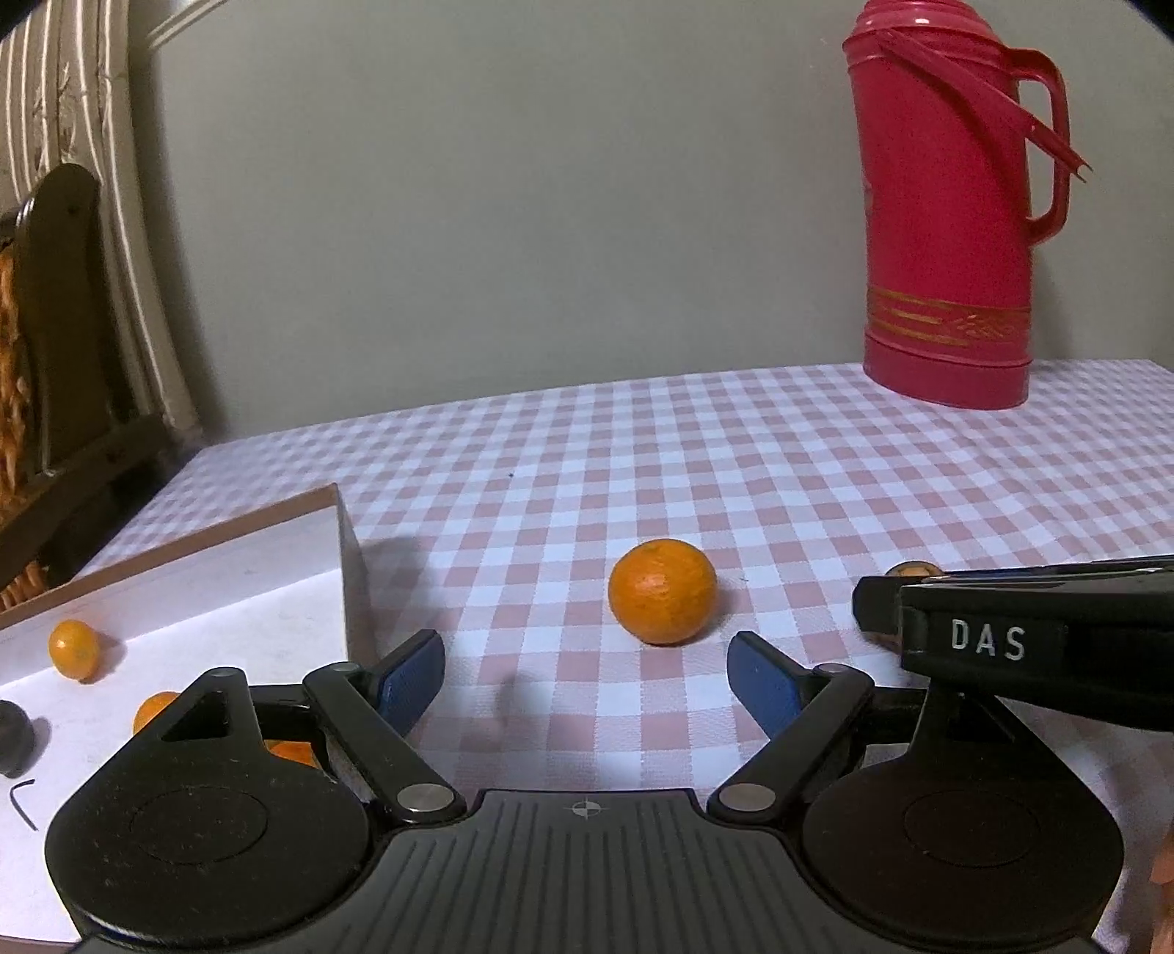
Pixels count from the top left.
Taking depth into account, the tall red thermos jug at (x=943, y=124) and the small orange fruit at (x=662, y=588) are 36 cm apart.
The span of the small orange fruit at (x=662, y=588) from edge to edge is 4 cm.
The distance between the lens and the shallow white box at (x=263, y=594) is 25 cm.
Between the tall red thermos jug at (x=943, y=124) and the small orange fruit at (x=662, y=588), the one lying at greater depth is the tall red thermos jug.
